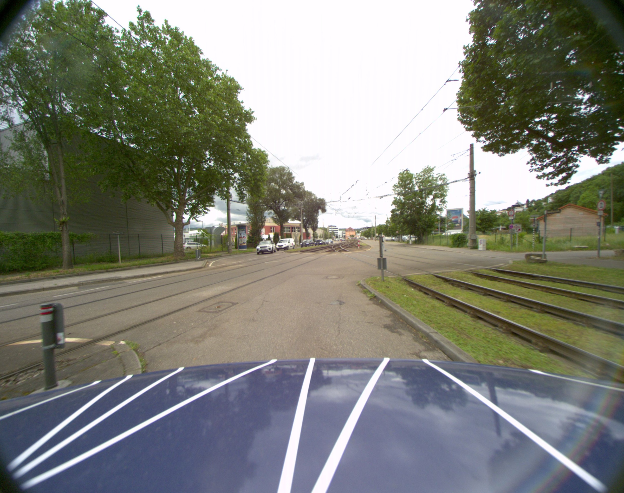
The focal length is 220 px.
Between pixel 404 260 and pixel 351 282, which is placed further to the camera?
pixel 404 260

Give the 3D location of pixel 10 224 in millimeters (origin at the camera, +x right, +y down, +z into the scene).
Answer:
(-22666, -1820, 16388)

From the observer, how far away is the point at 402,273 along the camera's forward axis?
8837 millimetres

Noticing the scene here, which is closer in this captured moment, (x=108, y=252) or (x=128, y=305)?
(x=128, y=305)

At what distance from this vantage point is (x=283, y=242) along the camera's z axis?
33.9m

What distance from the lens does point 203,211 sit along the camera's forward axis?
2990cm

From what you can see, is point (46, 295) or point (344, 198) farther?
point (344, 198)

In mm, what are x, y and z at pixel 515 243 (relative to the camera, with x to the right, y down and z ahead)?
(18678, -493, 20236)

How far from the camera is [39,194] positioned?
1547 cm

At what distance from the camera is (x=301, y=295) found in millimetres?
6775

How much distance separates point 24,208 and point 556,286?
3188cm

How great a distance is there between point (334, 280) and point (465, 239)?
25.2 m

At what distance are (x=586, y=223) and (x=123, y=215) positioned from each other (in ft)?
184

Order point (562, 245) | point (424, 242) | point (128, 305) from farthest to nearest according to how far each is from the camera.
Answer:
point (424, 242) > point (562, 245) > point (128, 305)

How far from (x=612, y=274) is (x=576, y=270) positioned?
2.65 feet

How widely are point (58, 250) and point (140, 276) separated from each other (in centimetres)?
1217

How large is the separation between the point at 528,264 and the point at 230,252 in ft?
98.3

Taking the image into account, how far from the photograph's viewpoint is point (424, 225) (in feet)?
131

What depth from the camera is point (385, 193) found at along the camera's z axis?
25.0m

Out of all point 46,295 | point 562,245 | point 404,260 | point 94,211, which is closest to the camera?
point 46,295

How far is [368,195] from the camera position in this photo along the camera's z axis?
26081 mm

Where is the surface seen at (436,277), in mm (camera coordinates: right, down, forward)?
(4668, 1086, 8271)

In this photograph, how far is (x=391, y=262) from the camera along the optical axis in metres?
12.0
